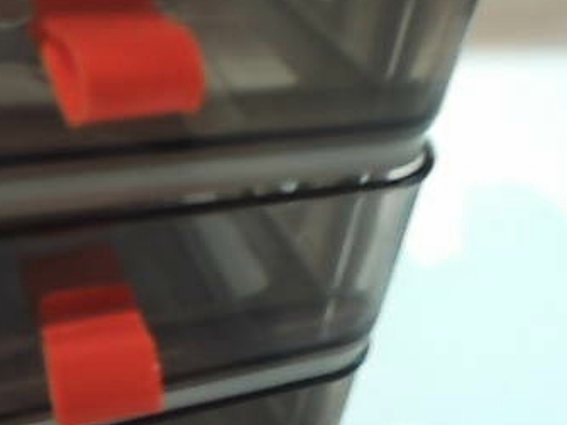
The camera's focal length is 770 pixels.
What distance is the point at (486, 27) from the camera at? (Unit: mm) No need to be exact. Answer: It's about 492 millimeters away.
Work out how far the point at (440, 198) is from the camera's viewpoint. (Unit: mm) No need to be exact. Answer: Maybe 313 millimeters.
How far is the point at (444, 303) from where the picture was taken? (Unit: mm) No need to be exact. Answer: Roughly 258 millimeters from the viewpoint.
What's the camera's distance to the point at (425, 363)? (Unit: mm) No need to be exact. Answer: The point at (425, 363) sits about 233 millimeters away.
Please report the distance between the lens and the point at (527, 124). (Unit: mm) No need to be exact. Answer: Roughly 381 millimeters from the viewpoint.
How far would I have to move to get from the point at (527, 124) to the point at (486, 27) in a straight line? (Unit: mm) No need to be exact. Answer: Straight line: 133 millimeters.
